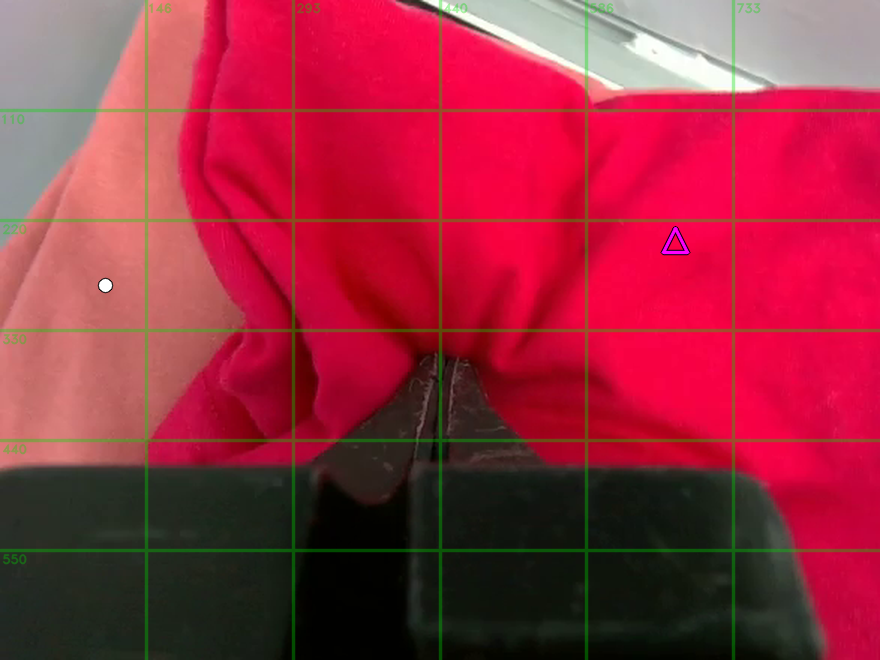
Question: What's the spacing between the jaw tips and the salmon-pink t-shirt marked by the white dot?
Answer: ~101 millimeters.

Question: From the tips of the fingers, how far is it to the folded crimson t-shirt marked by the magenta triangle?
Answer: ~67 millimeters.

